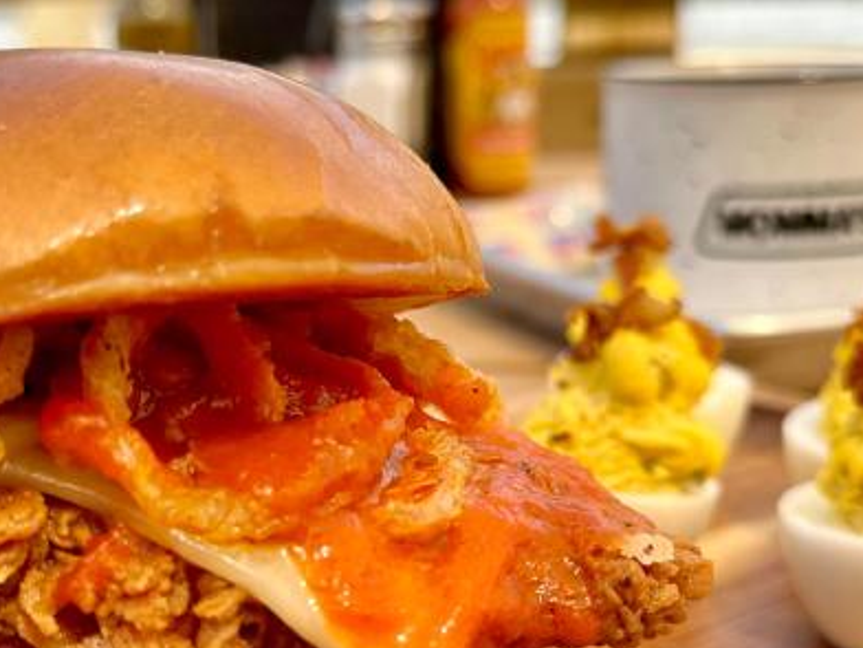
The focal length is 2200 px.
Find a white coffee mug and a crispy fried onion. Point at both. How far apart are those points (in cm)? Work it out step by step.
White coffee mug: at (798, 177), depth ≈ 54.4 cm
Crispy fried onion: at (271, 417), depth ≈ 28.7 cm
Offset across the image ≈ 13.5 cm
Depth offset = 54.4 - 28.7 = 25.7 cm
Distance = √(offset across the image² + depth offset²) = √(13.5² + 25.7²) = 29.0 cm
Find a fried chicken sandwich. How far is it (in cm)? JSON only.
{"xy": [25, 547], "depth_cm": 27.4}
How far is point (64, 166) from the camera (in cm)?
26.8
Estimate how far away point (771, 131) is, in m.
0.541
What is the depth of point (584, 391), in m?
0.417
